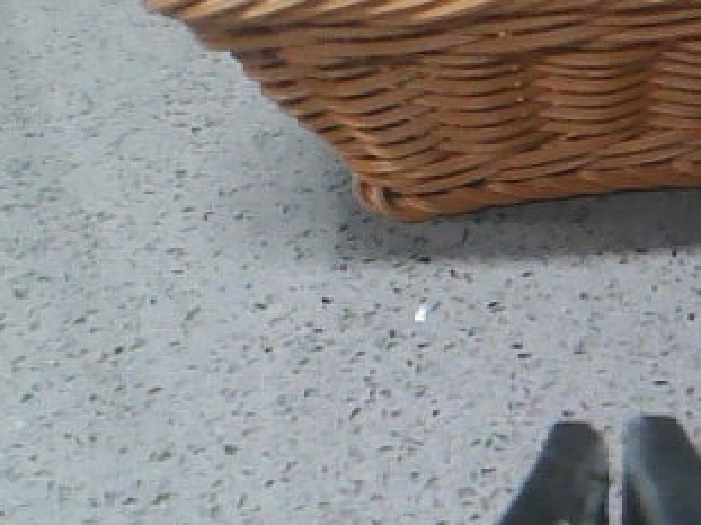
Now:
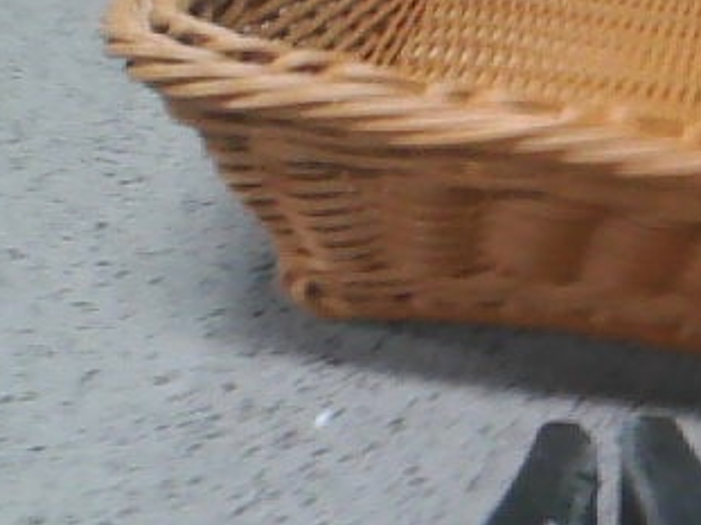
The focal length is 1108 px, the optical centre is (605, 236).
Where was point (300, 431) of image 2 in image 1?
[402, 329]
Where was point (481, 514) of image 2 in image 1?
[593, 376]
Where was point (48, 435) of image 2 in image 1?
[163, 376]
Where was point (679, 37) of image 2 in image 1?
out of view
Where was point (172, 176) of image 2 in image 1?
[241, 115]
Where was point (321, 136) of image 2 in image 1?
[344, 29]
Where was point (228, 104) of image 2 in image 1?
[245, 16]
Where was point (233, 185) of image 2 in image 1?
[282, 104]
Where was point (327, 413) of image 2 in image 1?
[425, 308]
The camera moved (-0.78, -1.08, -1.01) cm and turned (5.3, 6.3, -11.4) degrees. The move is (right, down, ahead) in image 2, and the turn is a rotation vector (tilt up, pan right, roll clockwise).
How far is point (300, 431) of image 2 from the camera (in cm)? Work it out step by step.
In image 1: (402, 329)
Lens distortion: small
Without the rotation = (402, 329) rotated by (-5.3, -6.3, 11.4) degrees = (245, 381)
Shift in x = 245 − 300 = -55 px
Pixels from centre = 245 − 605 = -360 px
Depth = (focal length × move right − pixels from centre × move ahead) / shift = (1108 × (-0.78) − (-360) × (-1.01)) / (-55) = (-864.24 − 363.6) / (-55) = -1227.84 / (-55) = 22.3 cm
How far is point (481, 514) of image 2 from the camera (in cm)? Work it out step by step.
In image 1: (593, 376)
Lens distortion: small
Without the rotation = (593, 376) rotated by (-5.3, -6.3, 11.4) degrees = (431, 465)
Shift in x = 431 − 481 = -50 px
Pixels from centre = 431 − 605 = -174 px
Depth = (focal length × move right − pixels from centre × move ahead) / shift = (1108 × (-0.78) − (-174) × (-1.01)) / (-50) = (-864.24 − 175.74) / (-50) = -1039.98 / (-50) = 20.8 cm
